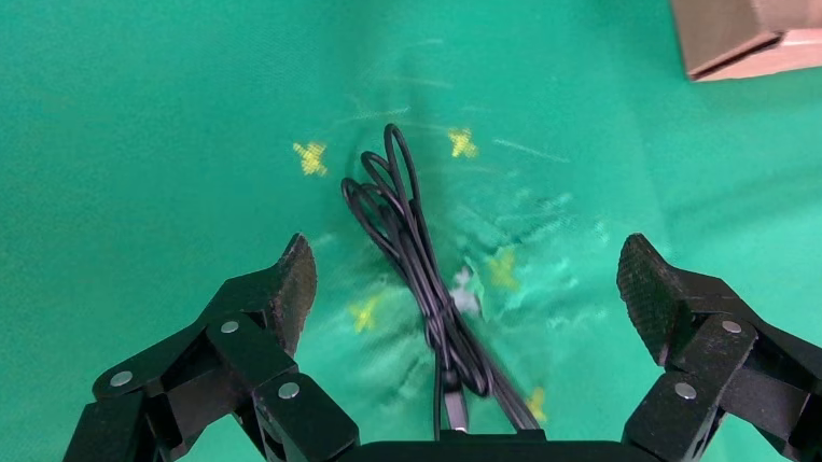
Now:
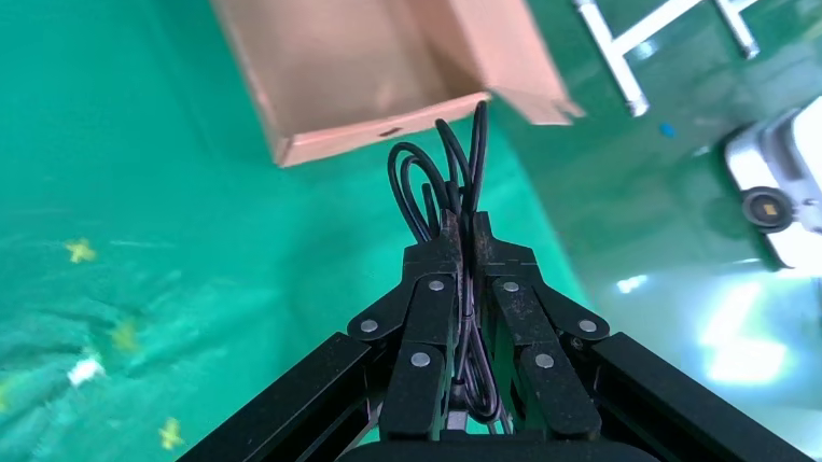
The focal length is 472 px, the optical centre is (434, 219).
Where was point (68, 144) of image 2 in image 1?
[462, 0]
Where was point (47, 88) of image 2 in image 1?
out of view
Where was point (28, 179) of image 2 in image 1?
[418, 37]
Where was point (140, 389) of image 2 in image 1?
[511, 341]
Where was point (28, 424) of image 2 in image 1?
[396, 355]
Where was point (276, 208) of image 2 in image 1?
[677, 135]
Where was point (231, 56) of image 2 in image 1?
out of view
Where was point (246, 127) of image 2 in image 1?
[651, 16]
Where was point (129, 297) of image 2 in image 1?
[511, 218]
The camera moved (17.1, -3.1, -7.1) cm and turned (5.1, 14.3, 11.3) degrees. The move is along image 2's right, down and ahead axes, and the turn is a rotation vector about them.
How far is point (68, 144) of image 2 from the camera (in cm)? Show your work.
Same point in image 1: (462, 0)
Lens distortion: small
With the camera's turn undone = (462, 0) rotated by (-5.1, -14.3, -11.3) degrees = (305, 54)
Disparity in x = 305 - 68 = 237 px
Pixels from centre = 305 - 434 = -129 px
Depth = (focal length × move right - pixels from centre × move ahead) / disparity = (472 × 17.1 - (-129) × (-7.1)) / 237 = (8071.2 - 915.9) / 237 = 7155.3 / 237 = 30.2 cm
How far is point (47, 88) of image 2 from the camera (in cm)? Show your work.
Same point in image 1: out of view, so can't triangulate
Depth by eye ≈ 29.7 cm
